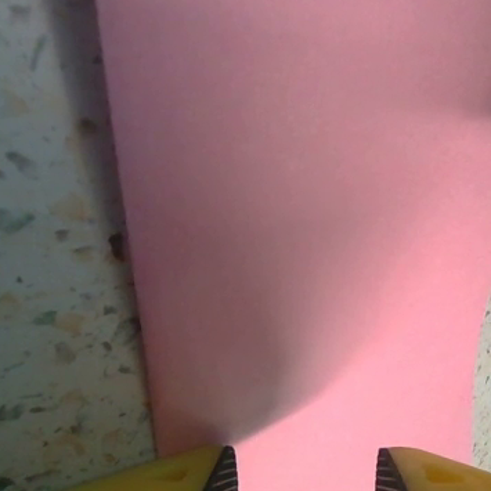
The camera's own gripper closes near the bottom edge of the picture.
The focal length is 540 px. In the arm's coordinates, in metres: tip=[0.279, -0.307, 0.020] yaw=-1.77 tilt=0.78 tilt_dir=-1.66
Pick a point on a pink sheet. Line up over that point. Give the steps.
Pink sheet: pixel (335, 109)
Spot straight below the gripper: (266, 444)
Error right in the image: about 0.016 m
Error up in the image: about 0.058 m
Image right, in the arm's axes = (cos(yaw), sin(yaw)) = (cos(-1.77), sin(-1.77)) = (-0.198, -0.980)
Image up, in the arm's axes = (-sin(yaw), cos(yaw)) = (0.980, -0.198)
Move = error right * image right + error up * image up = 0.016 * (-0.198, -0.980) + 0.058 * (0.980, -0.198) = (0.054, -0.027) m
Goal = tip + move = (0.279, -0.307) + (0.054, -0.027) = (0.333, -0.334) m
Distance to move = sqrt(0.054^2 + (-0.027)^2) = 0.060 m
Lined up to begin with (within 0.02 m)? 0.060 >= 0.02, so no
